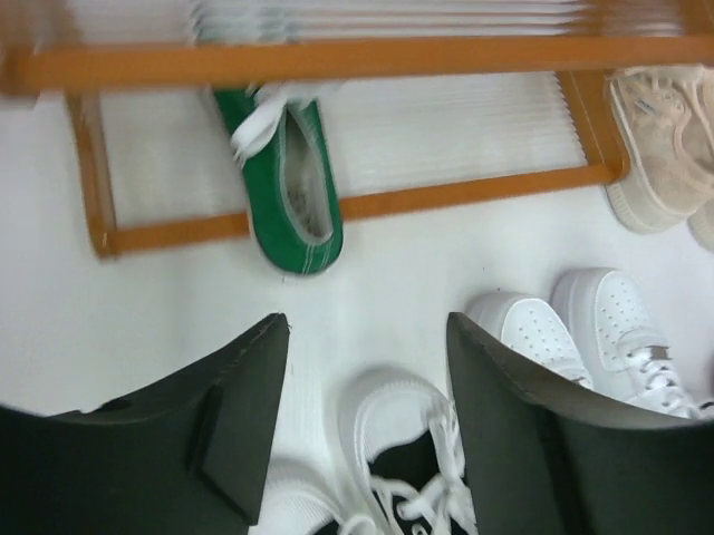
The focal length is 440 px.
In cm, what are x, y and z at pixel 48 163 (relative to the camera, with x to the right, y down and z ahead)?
(-24.4, -8.2, 33.4)

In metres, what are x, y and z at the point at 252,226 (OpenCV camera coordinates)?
(-0.076, -0.029, 0.301)

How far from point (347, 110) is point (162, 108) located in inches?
6.36

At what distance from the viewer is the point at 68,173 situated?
0.336m

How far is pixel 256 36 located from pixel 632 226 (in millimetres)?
412

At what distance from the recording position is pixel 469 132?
0.439 metres

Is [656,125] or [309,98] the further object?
[656,125]

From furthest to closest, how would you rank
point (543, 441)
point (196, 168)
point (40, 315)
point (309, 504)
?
point (196, 168) > point (40, 315) > point (309, 504) > point (543, 441)

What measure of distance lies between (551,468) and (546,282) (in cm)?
39.1

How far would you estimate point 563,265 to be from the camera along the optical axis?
1.419ft

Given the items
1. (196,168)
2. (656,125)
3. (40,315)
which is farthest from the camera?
(656,125)

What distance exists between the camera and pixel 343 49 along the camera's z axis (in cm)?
23.9

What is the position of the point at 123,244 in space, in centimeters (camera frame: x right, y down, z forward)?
(-17.2, -1.7, 31.1)

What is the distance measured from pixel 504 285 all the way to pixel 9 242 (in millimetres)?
405

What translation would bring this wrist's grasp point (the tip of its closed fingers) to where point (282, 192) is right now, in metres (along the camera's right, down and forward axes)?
(-0.054, -0.069, 0.138)

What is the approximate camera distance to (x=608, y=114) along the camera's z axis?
45.1 centimetres

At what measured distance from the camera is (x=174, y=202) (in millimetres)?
348

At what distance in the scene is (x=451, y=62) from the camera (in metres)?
0.256

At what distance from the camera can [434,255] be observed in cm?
39.8

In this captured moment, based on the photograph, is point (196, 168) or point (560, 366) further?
point (196, 168)

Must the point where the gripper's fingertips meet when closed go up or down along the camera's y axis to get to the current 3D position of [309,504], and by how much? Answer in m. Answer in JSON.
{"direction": "down", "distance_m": 0.137}

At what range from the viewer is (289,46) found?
0.231 m

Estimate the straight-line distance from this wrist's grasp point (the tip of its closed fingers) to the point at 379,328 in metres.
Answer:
0.223

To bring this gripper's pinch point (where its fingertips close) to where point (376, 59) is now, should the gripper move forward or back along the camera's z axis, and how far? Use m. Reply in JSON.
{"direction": "forward", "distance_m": 0.094}

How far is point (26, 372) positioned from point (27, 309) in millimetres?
45

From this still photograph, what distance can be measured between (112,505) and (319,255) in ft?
0.754

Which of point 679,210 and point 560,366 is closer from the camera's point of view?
point 560,366
